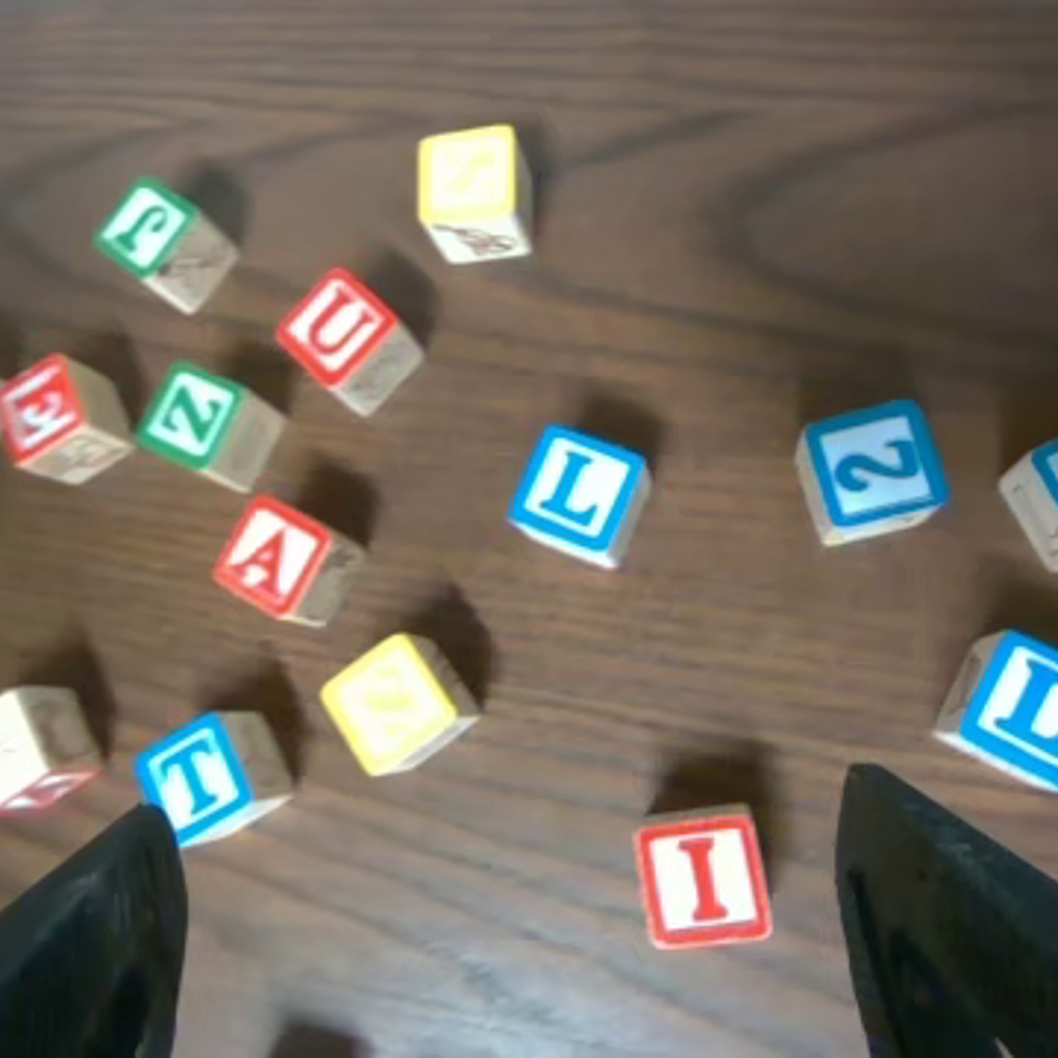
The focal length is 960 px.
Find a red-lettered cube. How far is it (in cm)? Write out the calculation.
Pixel: (697, 847)
Edge pixels: (693, 813), (712, 944)
Size in the image = √((712 - 693)² + (944 - 813)²) = 132 px
True size ≈ 3.2 cm
Depth = focal length · true size / size in the image = 960 · 3.2 / 132 = 23.3 cm
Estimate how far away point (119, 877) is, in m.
0.082
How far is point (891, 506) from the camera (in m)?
0.246
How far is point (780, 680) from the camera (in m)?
0.273
